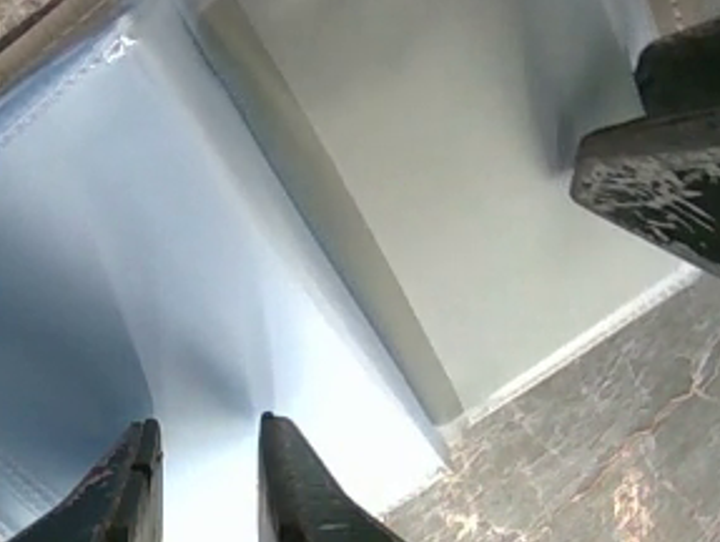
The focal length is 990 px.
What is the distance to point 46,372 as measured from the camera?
0.13 metres

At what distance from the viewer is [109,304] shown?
135mm

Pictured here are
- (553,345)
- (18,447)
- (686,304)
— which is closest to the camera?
(18,447)

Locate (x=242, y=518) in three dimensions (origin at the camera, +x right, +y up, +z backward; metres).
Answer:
(-0.020, -0.041, -0.160)

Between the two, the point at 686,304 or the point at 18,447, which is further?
the point at 686,304

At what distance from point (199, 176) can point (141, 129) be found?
0.01 meters

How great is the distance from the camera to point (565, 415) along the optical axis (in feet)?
0.68

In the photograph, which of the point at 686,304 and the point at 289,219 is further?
the point at 686,304

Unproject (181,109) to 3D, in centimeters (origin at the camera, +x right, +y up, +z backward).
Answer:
(-2.4, 2.2, -13.2)

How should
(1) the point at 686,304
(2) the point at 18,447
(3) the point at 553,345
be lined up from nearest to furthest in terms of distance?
(2) the point at 18,447 → (3) the point at 553,345 → (1) the point at 686,304

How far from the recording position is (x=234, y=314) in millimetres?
146

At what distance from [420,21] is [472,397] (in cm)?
7.0

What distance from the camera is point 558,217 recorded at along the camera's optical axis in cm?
17.5

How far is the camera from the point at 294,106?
14.4 centimetres

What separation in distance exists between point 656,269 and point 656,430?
4.9cm

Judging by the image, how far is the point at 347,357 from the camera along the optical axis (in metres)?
0.16

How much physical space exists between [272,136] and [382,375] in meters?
0.04

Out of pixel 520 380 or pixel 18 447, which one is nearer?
pixel 18 447

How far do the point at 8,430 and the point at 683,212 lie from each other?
0.10 metres

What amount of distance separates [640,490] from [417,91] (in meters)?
0.12

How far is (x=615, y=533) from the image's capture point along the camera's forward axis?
0.758ft

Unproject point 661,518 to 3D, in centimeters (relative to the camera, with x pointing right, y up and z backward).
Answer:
(6.9, -5.8, -23.8)

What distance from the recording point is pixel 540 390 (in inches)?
7.94
